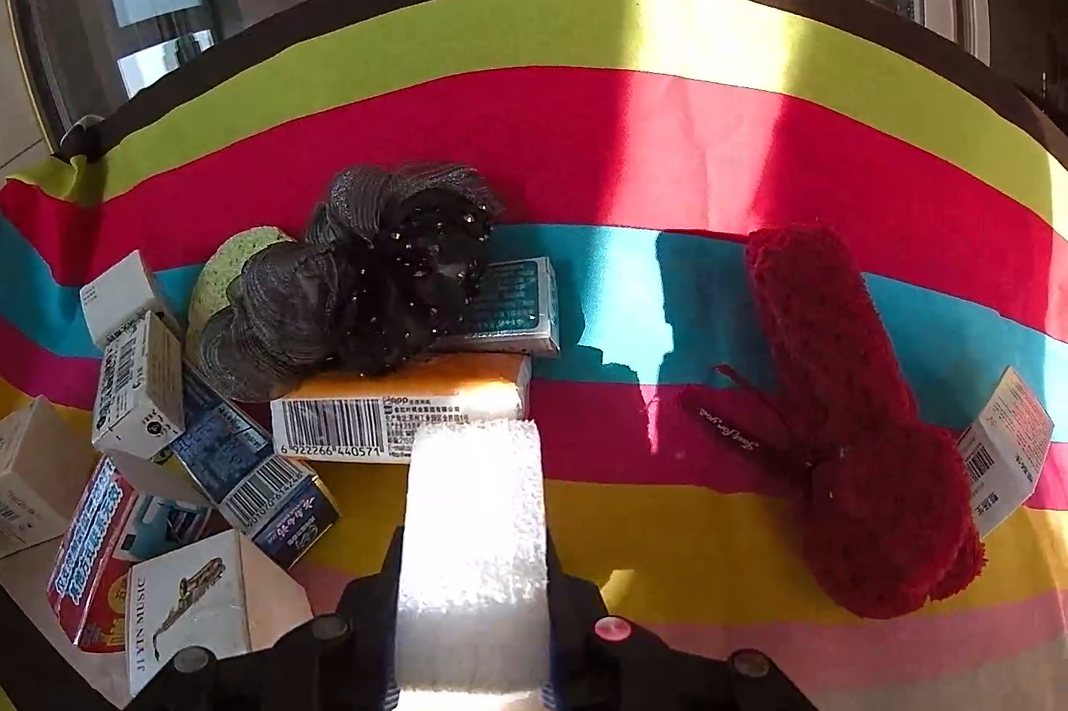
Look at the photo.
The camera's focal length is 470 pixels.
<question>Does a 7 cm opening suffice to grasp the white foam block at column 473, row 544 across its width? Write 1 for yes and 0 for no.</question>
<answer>1</answer>
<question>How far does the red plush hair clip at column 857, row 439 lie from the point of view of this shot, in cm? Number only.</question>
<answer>8.8</answer>
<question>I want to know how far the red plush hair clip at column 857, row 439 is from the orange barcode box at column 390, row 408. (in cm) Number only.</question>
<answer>12.6</answer>
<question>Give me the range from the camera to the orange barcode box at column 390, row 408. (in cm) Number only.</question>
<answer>12.5</answer>
